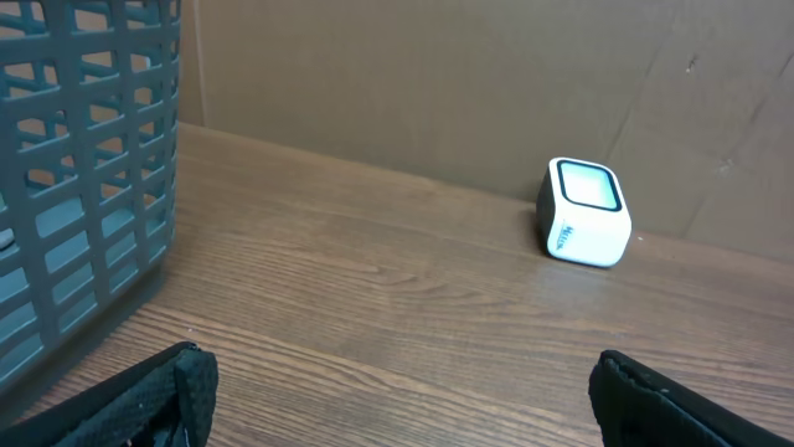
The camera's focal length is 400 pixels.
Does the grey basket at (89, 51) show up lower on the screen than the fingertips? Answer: No.
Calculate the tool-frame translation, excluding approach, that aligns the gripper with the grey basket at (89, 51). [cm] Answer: Left by 14.4 cm, up by 6.3 cm.
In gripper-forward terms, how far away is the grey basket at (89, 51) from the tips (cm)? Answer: 13.3 cm.
